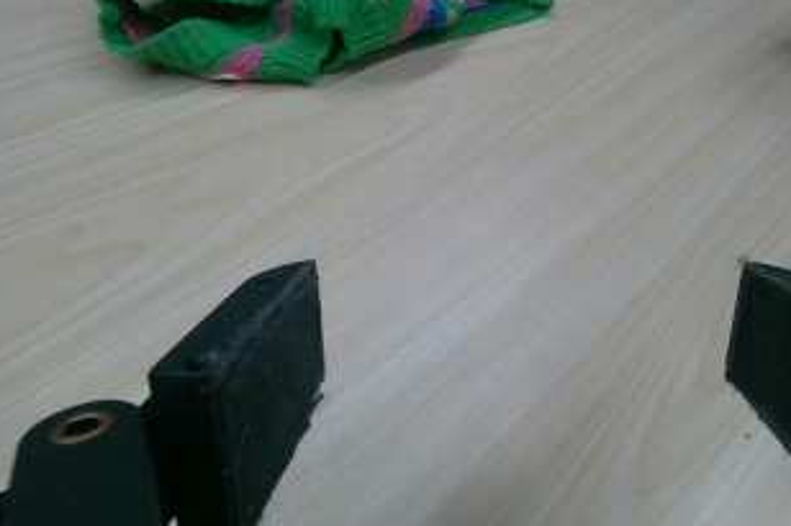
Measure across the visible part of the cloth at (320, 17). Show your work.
Physical size ≈ 21.4 cm
Endpoints: (101, 17), (530, 17)
Size in the image = 530 − 101 = 429 px
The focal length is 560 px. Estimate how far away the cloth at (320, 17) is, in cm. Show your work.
Distance from the camera = focal length × physical size / size in the image = 560 × 21.4 / 429 = 27.9 cm
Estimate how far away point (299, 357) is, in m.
0.087
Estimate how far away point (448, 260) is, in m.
0.202
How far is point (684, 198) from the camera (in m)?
0.241
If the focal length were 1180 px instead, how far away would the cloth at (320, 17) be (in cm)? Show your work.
Distance from the camera = focal length × physical size / size in the image = 1180 × 21.4 / 429 = 58.9 cm
